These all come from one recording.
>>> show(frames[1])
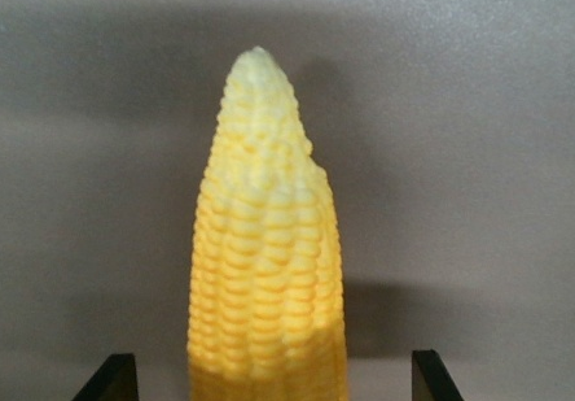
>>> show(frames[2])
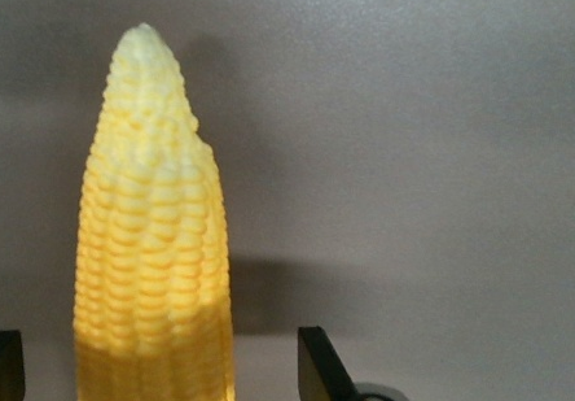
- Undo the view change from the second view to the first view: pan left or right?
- right
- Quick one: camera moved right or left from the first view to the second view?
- right
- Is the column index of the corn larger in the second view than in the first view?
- no
